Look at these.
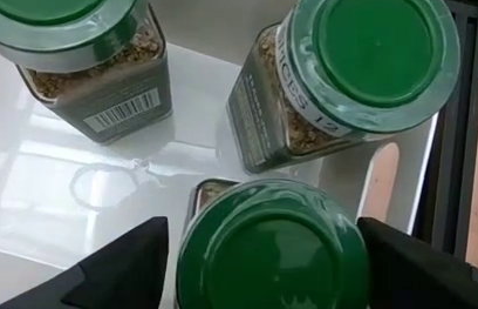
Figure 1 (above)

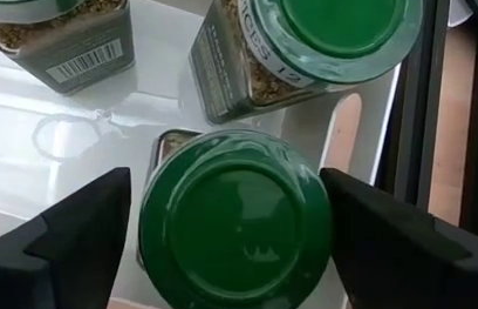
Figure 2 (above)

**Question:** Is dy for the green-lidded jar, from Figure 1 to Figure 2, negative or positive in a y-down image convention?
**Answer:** negative

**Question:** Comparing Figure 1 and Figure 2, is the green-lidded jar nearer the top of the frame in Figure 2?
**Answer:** yes

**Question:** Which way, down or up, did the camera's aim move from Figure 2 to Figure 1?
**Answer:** up

